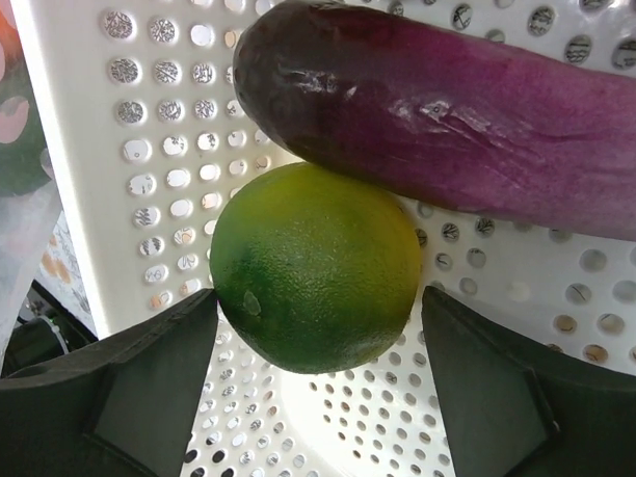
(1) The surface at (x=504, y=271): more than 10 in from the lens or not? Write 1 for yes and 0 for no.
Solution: 0
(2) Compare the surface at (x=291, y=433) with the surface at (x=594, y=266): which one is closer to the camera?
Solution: The surface at (x=594, y=266).
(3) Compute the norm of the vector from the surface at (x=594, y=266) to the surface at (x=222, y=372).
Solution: 6.4 in.
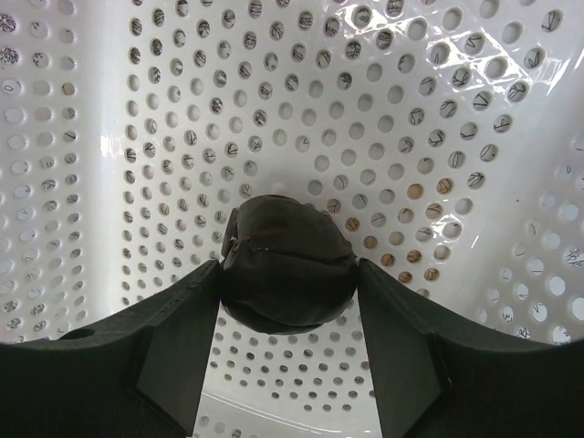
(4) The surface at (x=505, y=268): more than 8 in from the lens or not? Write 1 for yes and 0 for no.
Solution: 0
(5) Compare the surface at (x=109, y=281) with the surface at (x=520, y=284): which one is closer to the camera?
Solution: The surface at (x=520, y=284).
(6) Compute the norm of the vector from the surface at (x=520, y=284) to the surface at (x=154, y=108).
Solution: 6.9 in.
